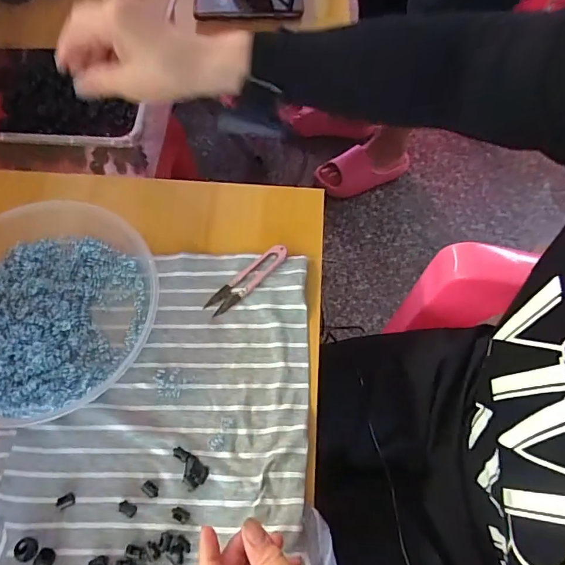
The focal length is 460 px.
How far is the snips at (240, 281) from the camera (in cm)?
46.2
